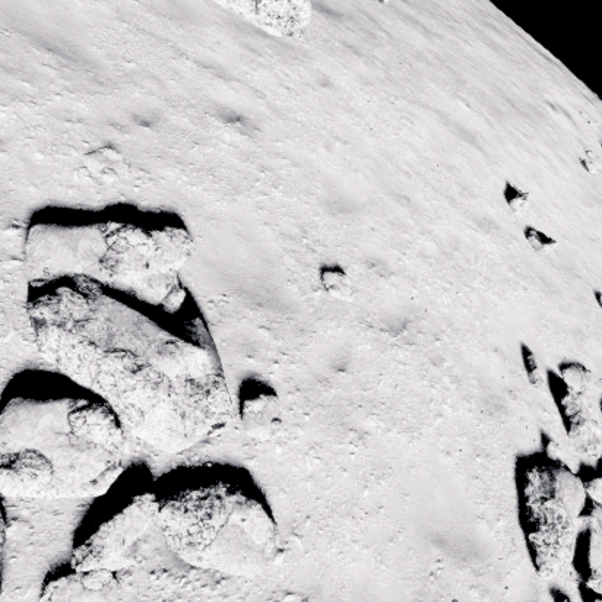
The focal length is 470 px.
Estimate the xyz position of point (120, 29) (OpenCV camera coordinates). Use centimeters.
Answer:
(-258, -391, 730)

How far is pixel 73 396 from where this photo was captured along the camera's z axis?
4211mm

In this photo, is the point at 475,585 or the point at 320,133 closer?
the point at 475,585

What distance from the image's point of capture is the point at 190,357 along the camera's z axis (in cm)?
457

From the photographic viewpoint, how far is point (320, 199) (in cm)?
768

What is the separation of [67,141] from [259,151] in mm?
2714

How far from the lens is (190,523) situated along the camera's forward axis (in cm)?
411

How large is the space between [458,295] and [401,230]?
5.25ft

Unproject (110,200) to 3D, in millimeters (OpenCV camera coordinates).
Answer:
(-2155, -1124, 5631)

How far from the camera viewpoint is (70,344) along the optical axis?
13.6 feet

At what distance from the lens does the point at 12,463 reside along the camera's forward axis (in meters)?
3.67

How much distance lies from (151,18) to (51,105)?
2.92 metres

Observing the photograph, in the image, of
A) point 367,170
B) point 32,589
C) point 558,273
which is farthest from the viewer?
point 558,273

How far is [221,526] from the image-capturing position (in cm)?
422

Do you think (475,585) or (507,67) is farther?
(507,67)

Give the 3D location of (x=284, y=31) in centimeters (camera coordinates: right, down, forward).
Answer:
(-28, -525, 958)

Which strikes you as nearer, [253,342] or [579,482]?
[253,342]

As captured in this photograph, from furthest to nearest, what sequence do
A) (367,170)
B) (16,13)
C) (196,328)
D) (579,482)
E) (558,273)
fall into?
(558,273), (367,170), (579,482), (16,13), (196,328)

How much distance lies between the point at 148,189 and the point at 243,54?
161 inches

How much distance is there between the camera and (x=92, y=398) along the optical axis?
13.9 feet

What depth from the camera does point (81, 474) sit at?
388 centimetres

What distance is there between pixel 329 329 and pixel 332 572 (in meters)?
2.97

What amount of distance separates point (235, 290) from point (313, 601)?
139 inches
